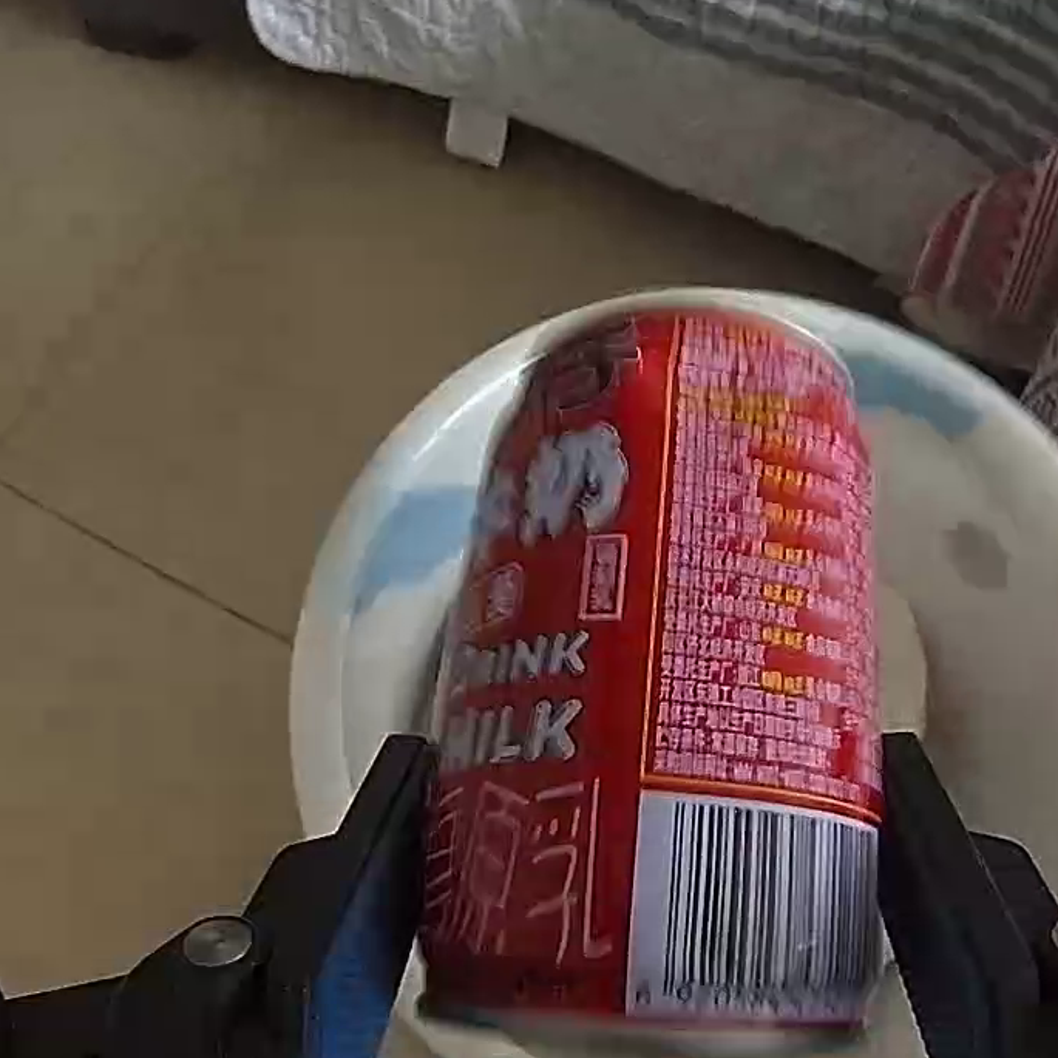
I'm about to grab the red milk-drink can. How wide is it? I need it in centimetres.

4.3 cm

